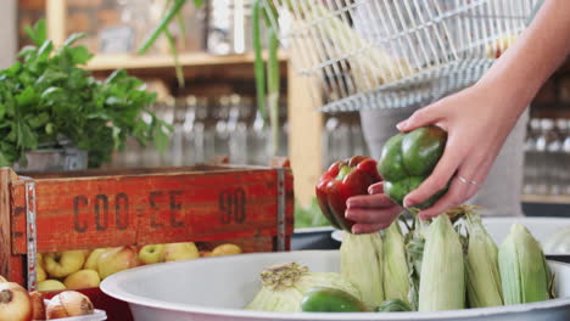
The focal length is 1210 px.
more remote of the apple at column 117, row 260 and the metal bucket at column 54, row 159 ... The metal bucket
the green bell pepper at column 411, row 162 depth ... 5 ft
